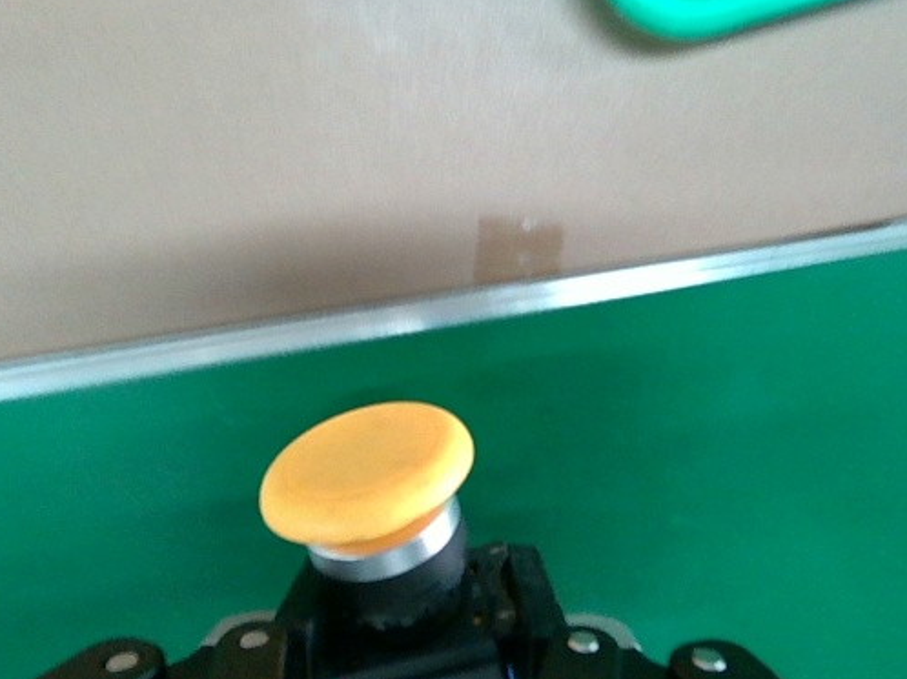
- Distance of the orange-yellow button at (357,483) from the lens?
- 0.127 m.
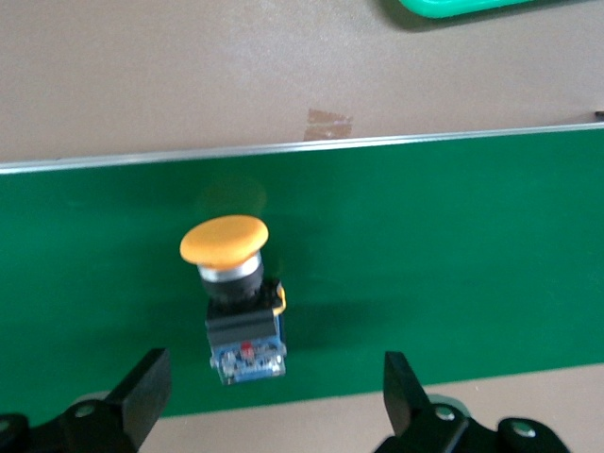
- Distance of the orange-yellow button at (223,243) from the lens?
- 0.160 m.
